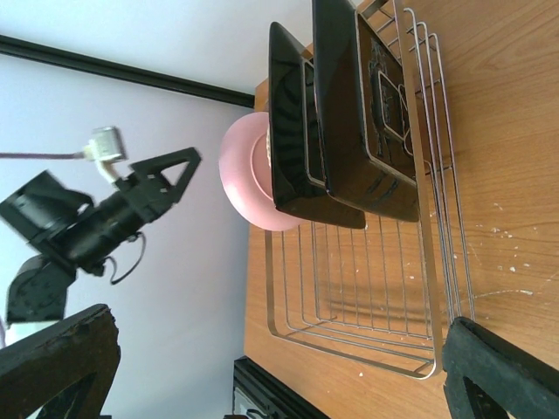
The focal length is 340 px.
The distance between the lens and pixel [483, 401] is 7.9 cm.
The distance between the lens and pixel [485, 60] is 38.3 cm.
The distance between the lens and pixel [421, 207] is 32.8 cm.
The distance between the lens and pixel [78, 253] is 42.0 cm.
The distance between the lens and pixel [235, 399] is 90.9 cm.
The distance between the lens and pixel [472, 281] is 38.2 cm.
